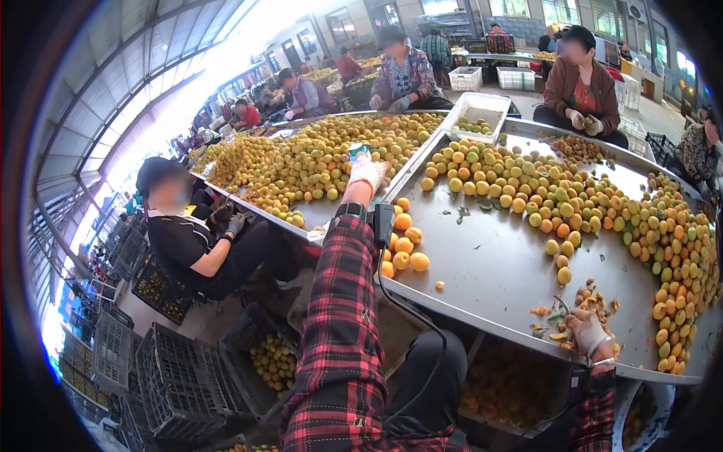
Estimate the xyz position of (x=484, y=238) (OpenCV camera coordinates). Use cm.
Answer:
(31.9, 2.3, 67.3)

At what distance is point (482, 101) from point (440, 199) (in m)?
0.763

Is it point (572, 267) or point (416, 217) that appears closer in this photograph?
point (572, 267)

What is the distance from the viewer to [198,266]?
75.1 cm

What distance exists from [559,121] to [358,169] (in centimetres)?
131.4

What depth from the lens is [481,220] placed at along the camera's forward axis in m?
0.727

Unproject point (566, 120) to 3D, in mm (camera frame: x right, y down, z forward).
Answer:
(1083, -646, 920)

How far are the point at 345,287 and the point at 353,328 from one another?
58 mm

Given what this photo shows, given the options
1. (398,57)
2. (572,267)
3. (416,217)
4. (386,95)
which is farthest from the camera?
(386,95)

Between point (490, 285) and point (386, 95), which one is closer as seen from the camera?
point (490, 285)

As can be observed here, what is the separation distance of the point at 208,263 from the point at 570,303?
129.7 centimetres

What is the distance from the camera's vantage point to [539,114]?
40.56 inches

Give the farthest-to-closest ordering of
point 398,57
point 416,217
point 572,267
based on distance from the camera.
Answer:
point 398,57 > point 416,217 > point 572,267

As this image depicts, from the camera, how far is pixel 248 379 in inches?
33.74

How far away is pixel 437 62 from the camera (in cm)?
306.4

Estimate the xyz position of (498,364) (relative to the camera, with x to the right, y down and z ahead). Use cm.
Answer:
(40.5, 46.5, 63.9)

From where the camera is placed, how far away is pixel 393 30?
1.092 meters

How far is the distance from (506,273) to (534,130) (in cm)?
94.2

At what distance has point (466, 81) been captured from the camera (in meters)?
2.926

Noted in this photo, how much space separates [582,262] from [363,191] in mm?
667

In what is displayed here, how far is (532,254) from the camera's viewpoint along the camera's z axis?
0.591m

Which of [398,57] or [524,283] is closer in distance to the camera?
[524,283]

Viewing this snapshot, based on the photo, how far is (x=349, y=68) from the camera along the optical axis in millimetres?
3845
